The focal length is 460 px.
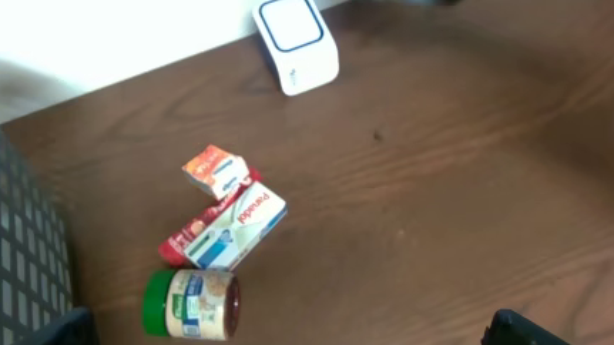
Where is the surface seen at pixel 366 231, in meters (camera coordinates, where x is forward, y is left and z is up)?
(0.547, -0.069, -0.069)

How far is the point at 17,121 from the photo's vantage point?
0.670 meters

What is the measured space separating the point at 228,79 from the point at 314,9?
0.530 ft

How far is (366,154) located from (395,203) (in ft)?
0.258

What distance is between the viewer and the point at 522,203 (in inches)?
21.95

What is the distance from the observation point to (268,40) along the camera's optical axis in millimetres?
629

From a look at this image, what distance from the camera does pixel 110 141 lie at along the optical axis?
0.640 m

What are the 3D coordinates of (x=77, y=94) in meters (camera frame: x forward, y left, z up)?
(0.692, 0.352, 0.119)

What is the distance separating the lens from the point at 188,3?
0.655 m

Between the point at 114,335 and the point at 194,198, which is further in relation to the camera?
the point at 194,198

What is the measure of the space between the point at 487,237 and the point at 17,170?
498mm

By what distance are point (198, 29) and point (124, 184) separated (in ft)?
0.863

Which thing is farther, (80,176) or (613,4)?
(613,4)

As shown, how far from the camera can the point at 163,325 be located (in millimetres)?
448

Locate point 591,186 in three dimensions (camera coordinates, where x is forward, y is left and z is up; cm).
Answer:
(56.6, -34.1, -1.6)

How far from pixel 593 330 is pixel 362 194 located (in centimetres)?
27.6

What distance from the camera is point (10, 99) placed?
2.129 feet

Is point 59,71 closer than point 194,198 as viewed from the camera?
No

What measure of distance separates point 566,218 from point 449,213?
13.2cm

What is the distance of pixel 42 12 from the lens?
1.890 ft

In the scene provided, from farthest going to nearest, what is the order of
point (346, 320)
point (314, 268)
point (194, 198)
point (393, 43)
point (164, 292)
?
point (393, 43), point (194, 198), point (314, 268), point (346, 320), point (164, 292)

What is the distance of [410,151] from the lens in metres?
0.606

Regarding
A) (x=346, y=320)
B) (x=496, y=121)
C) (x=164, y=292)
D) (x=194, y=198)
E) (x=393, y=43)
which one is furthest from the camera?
(x=393, y=43)
